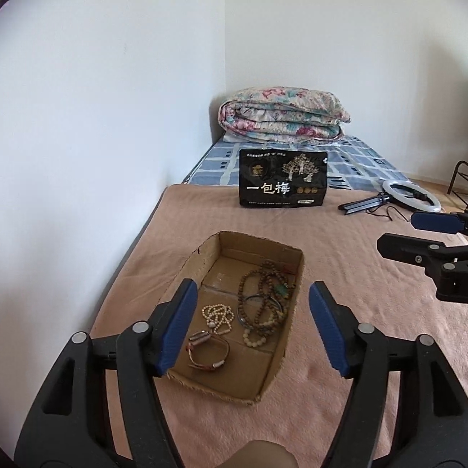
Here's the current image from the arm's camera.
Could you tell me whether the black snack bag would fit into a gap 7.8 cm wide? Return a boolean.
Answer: false
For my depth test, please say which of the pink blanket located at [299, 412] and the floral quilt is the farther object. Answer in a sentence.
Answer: The more distant is the floral quilt.
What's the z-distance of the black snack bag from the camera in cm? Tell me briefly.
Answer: 55.6 cm, roughly.
